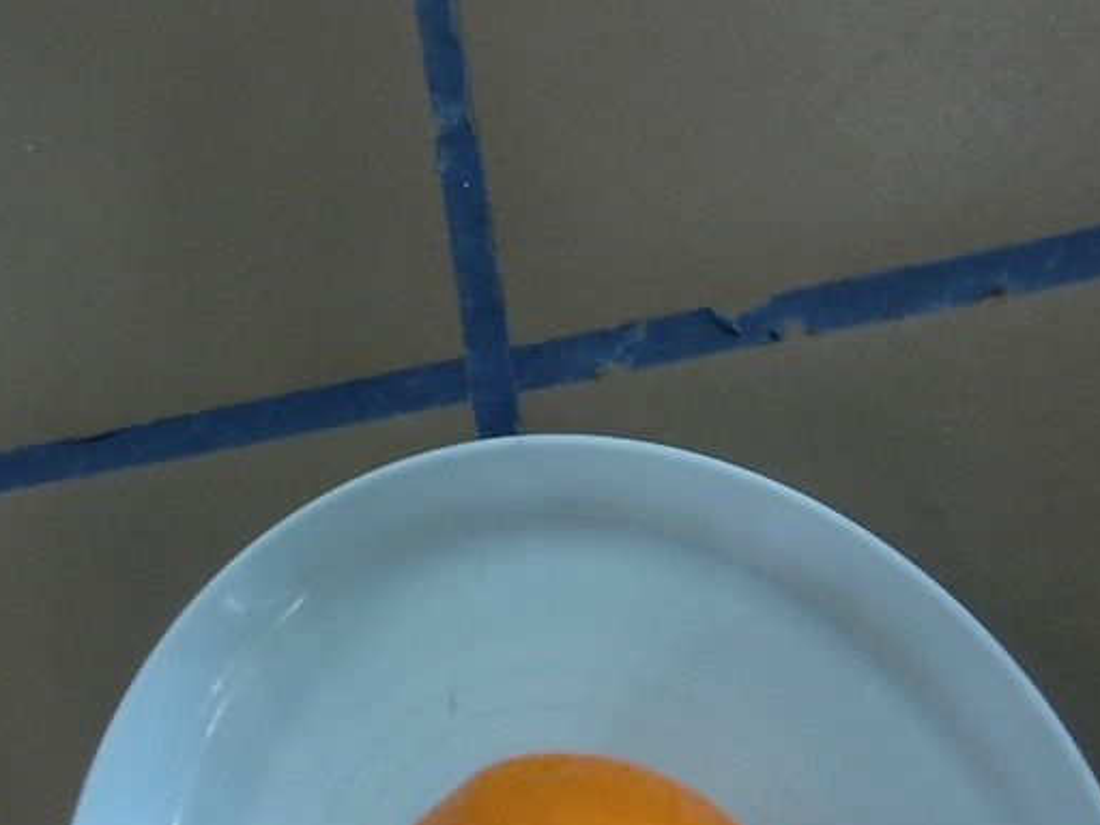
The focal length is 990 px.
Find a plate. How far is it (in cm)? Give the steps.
Position in the image: (499, 598)
Endpoints: (134, 681), (1028, 681)
Size in the image = 1028 - 134 = 894 px
Real size ~ 15.9 cm
Depth = focal length * real size / size in the image = 990 * 15.9 / 894 = 17.6 cm
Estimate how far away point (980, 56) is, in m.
0.20
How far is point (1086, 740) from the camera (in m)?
0.17
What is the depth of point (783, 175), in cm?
20.1
